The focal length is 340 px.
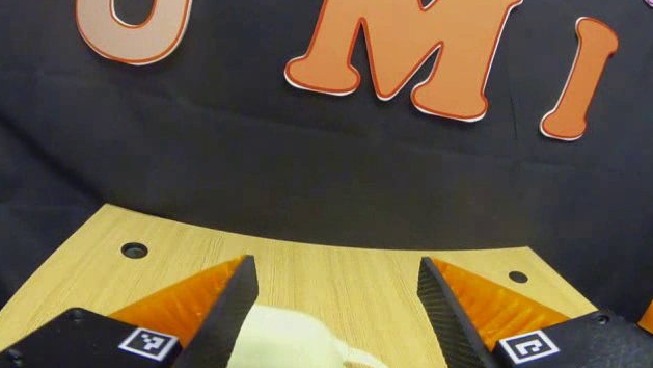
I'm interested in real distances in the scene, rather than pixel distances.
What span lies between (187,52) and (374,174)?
1.460 feet

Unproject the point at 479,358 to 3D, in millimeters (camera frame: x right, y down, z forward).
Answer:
(46, 66, 84)

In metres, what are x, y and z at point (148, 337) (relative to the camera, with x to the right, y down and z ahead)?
(-0.055, 0.058, 0.084)

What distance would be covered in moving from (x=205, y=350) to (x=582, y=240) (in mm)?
1347

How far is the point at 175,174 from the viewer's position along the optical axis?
2.088 ft

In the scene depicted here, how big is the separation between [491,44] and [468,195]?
0.399m

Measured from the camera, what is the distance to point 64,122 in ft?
1.767

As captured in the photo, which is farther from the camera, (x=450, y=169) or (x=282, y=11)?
(x=450, y=169)

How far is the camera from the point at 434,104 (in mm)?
584

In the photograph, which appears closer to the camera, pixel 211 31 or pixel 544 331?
pixel 544 331

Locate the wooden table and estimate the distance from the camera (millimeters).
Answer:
(166, 259), 670 millimeters

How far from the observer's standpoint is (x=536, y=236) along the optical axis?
0.898m

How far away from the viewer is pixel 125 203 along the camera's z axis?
0.676 meters

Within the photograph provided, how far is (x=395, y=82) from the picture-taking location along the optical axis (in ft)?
1.802

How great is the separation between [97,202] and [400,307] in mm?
745

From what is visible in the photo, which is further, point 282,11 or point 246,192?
point 246,192

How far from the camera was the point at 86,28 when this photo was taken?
44.0 centimetres

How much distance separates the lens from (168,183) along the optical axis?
2.129ft
